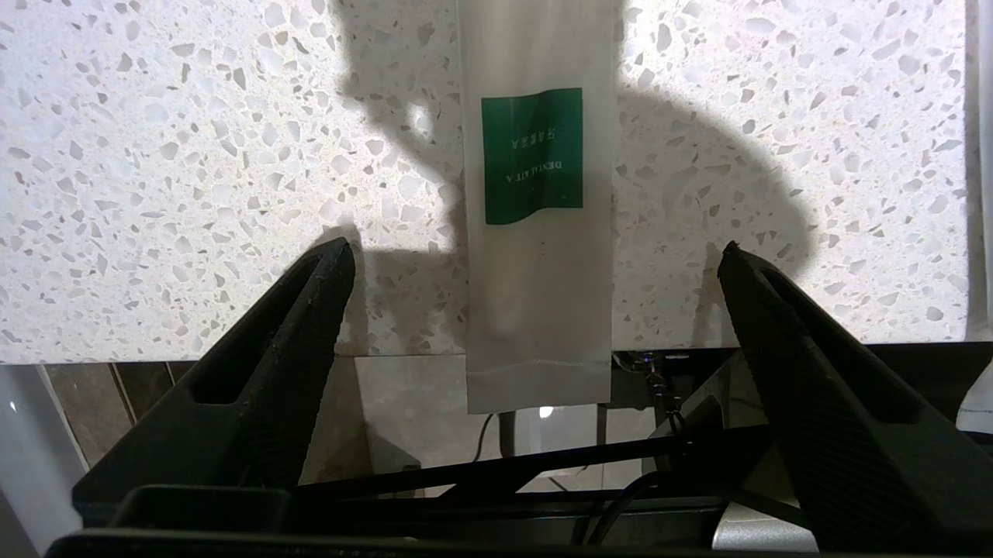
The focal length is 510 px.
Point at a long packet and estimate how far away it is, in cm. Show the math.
Location: (534, 232)
Edges: (467, 226), (613, 226)
Apparent span = 613 − 467 = 146 px
Physical span ≈ 3.8 cm
Distance from the camera = focal length × physical span / apparent span = 510 × 3.8 / 146 = 13.3 cm
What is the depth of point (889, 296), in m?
0.138
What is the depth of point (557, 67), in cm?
11.7
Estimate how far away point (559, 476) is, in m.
0.220
